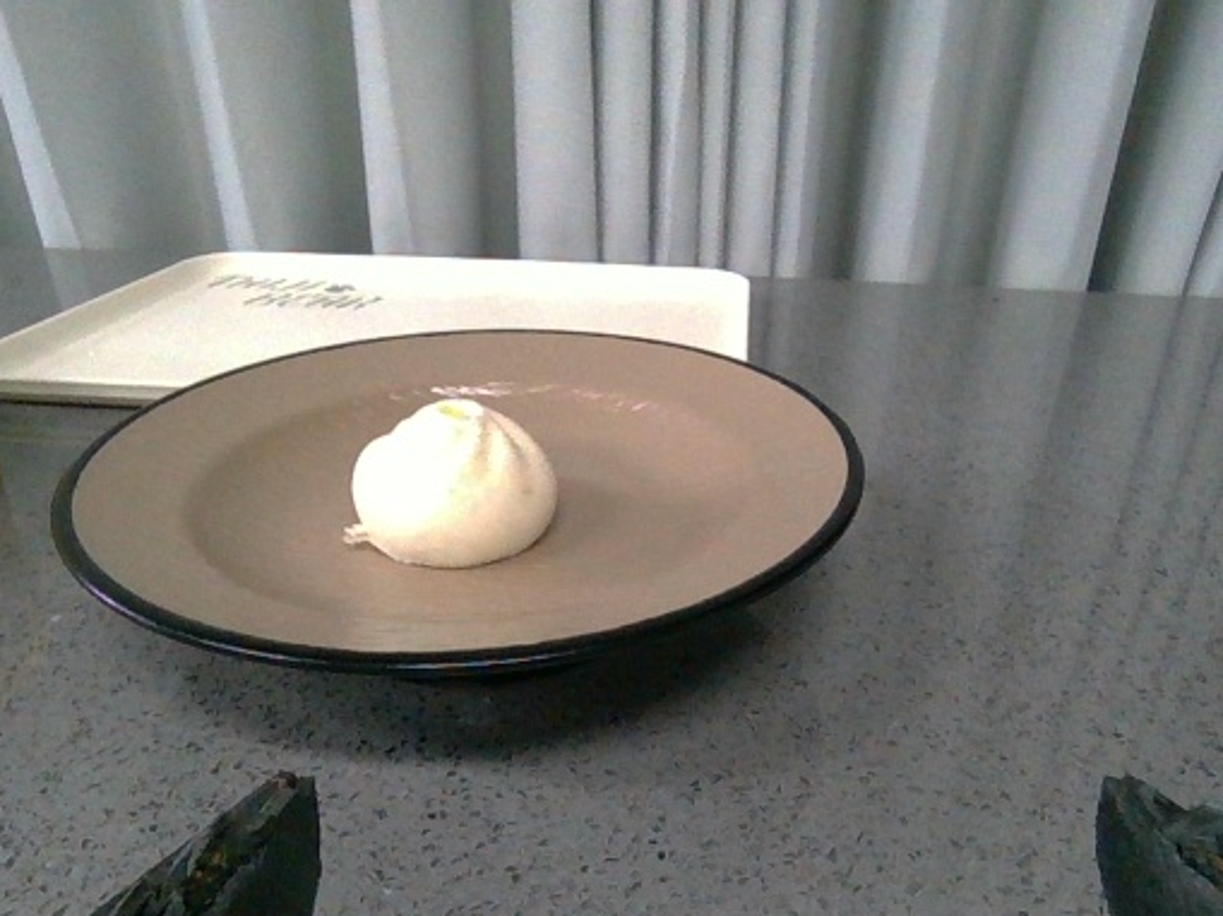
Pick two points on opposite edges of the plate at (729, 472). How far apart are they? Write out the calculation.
Actual size ~ 20.9 cm
Opposite edges: (56, 503), (858, 503)
Size in pixels = 858 - 56 = 802 px
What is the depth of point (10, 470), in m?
0.380
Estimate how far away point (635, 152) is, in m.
0.641
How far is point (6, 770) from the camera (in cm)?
22.8
